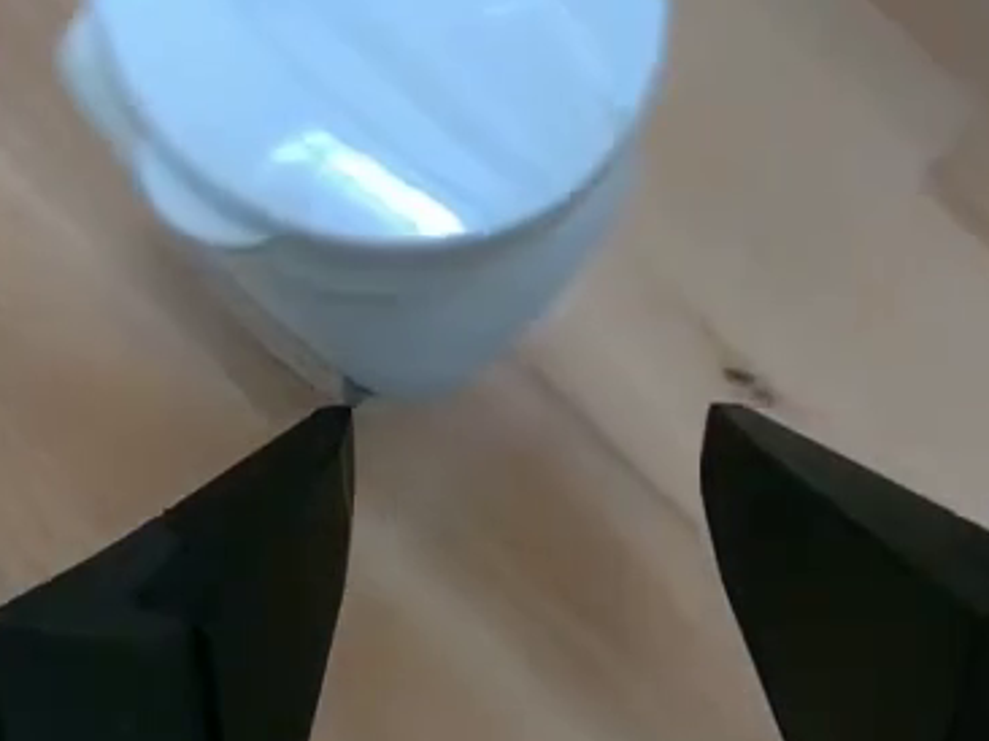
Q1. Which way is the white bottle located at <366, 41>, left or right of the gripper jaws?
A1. left

